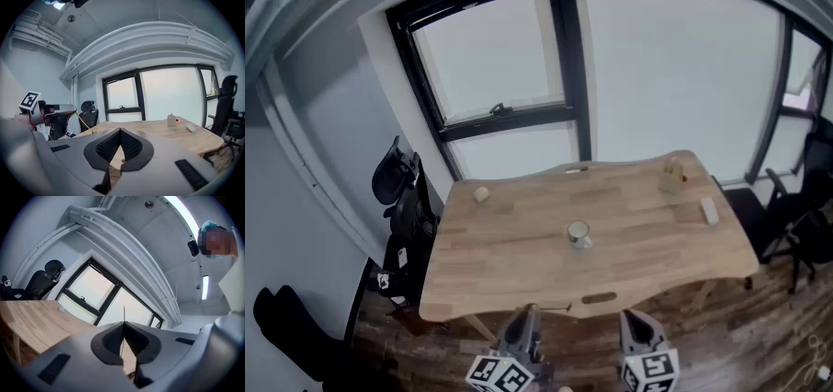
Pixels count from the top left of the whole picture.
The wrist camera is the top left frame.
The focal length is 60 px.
Let me know how far beyond point column 117, row 55 point column 95, row 99 sits along the viewing direction. Measure in centimeters. 20.2
what is distance of point column 144, row 127 to the camera
Measure in centimeters. 61.6
Give the 3D distance separating point column 103, row 102 and point column 144, row 127. Measure in centimeters. 108.6
Estimate the true distance between point column 95, row 99 and point column 77, row 102. Measure in centimeters. 65.1
Tell me which of point column 77, row 102 and point column 168, row 113 is more distant from the lens. point column 77, row 102
